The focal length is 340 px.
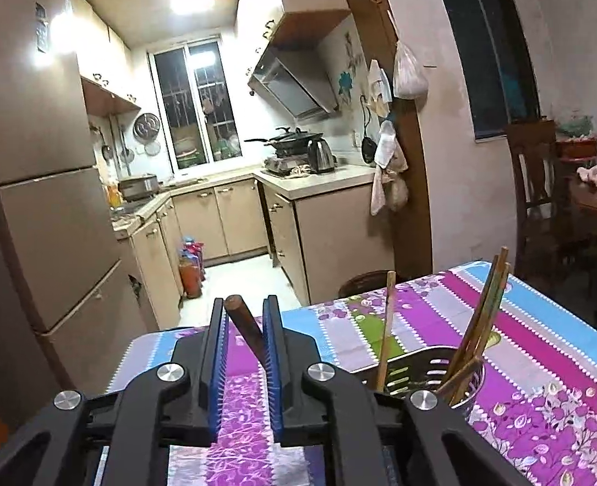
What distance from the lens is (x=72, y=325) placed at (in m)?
0.708

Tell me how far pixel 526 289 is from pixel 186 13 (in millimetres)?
3094

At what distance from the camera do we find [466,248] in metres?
1.629

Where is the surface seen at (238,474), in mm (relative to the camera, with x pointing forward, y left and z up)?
(311, 55, -261)

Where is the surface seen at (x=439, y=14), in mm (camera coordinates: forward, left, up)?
(1285, -752, 1084)

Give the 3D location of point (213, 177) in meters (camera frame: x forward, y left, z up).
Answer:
(3.012, 0.780, 0.600)

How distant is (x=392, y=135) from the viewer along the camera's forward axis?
146.4 centimetres

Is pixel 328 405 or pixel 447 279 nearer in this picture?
pixel 328 405

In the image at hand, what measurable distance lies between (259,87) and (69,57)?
2.355m

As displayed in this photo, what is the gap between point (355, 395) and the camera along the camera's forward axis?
74 mm

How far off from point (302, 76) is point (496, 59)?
4.220 ft

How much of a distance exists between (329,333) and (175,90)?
131.32 inches

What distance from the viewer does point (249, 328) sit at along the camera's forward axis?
0.116m

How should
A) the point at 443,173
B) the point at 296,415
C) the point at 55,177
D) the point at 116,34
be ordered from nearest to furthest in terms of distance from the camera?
the point at 296,415
the point at 55,177
the point at 443,173
the point at 116,34

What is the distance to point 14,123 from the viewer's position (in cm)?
54.6

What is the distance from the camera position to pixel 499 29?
150.6 centimetres

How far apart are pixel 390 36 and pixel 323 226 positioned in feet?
3.198

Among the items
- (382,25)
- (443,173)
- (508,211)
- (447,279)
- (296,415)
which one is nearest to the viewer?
(296,415)

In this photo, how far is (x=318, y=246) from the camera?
1732mm

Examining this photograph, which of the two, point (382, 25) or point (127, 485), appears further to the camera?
point (382, 25)

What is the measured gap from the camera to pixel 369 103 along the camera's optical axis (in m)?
1.523

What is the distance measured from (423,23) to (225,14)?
2160 mm
